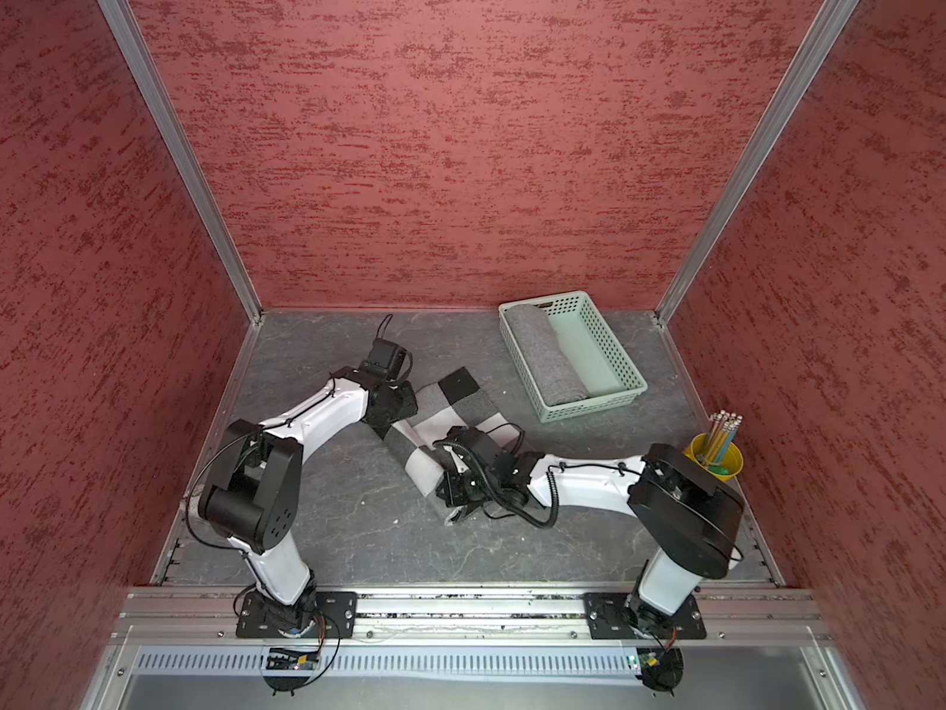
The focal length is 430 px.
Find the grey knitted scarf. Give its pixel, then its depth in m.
(533, 327), 1.088 m
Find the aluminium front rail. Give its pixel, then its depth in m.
(211, 616), 0.769 m
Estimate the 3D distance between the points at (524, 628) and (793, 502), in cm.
56.8
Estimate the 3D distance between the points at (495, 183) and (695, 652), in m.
0.98
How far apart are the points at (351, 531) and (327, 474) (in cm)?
13.5
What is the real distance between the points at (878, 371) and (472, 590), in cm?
75.4
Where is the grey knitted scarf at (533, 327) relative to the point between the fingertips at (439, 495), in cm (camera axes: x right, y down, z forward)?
23.9, -35.6, 21.1
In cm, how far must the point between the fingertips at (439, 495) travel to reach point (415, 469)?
7.0
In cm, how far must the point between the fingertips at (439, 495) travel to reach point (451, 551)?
10.6
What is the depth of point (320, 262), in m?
1.13
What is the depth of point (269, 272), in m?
1.17
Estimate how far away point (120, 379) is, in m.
0.75
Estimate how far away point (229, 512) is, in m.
0.48
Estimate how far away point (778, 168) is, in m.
0.86
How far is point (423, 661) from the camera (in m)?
0.72
